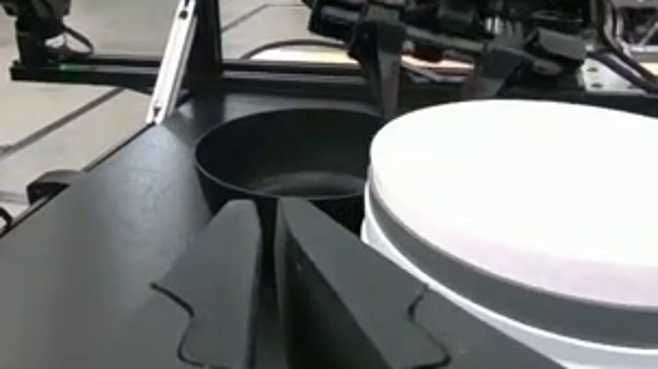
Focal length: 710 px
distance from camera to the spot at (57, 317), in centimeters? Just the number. 40.5
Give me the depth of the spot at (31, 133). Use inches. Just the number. 117.5
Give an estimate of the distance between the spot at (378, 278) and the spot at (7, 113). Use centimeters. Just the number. 352.5
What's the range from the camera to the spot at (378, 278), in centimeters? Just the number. 7.9
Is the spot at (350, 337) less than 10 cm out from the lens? Yes.
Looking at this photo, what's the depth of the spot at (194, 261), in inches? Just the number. 3.2
